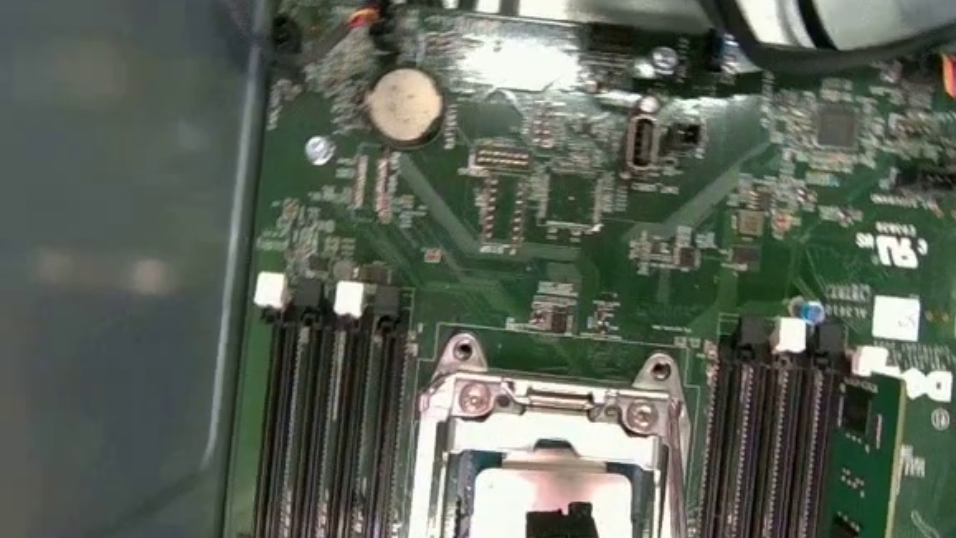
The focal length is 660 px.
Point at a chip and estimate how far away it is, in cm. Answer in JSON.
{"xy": [837, 122], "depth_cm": 18.7}
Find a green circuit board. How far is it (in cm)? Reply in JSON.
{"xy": [861, 198], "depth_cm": 18.7}
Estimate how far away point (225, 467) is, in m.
0.18
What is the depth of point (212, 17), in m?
0.15
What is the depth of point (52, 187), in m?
0.11
